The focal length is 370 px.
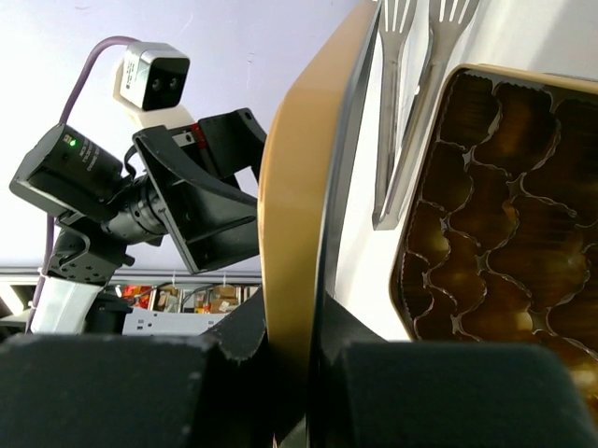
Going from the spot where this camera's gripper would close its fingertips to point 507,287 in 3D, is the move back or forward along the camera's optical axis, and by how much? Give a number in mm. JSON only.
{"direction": "forward", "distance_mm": 33}

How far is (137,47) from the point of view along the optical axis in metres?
0.252

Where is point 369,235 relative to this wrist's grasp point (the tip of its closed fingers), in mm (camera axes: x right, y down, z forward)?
(97, -2, 350)

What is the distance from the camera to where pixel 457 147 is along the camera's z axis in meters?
0.233

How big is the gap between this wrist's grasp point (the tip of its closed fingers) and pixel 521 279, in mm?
115

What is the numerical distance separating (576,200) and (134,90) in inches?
10.85

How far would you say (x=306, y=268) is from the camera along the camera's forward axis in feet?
0.232

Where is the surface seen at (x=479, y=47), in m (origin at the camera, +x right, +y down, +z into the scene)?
(0.138, -0.136, 0.278)

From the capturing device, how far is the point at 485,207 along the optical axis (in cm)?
20.8

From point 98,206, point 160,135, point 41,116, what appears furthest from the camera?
point 41,116

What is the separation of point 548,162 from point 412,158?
204 millimetres

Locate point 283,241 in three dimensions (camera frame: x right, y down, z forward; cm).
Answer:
(-0.3, 0.3, 7.0)

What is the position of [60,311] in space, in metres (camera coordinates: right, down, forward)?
(-0.270, 0.099, 0.407)

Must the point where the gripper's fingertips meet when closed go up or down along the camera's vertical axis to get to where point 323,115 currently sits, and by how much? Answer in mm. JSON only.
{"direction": "up", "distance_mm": 39}

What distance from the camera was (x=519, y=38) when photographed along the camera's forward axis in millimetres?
238

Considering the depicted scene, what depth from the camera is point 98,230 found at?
1.081 ft

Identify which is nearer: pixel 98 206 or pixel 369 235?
pixel 98 206

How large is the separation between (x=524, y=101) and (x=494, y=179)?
0.141 ft

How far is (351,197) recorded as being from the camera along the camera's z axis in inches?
22.80

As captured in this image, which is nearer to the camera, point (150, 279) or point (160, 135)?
point (160, 135)

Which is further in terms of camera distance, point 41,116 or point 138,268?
point 138,268

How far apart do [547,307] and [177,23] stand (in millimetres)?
593

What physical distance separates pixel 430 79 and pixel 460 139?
109 mm

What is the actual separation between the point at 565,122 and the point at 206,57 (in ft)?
1.828

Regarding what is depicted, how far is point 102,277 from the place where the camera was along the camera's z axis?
358 millimetres

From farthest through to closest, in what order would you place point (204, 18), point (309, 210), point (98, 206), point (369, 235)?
point (204, 18) > point (369, 235) > point (98, 206) > point (309, 210)

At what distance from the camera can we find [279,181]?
6.9 cm
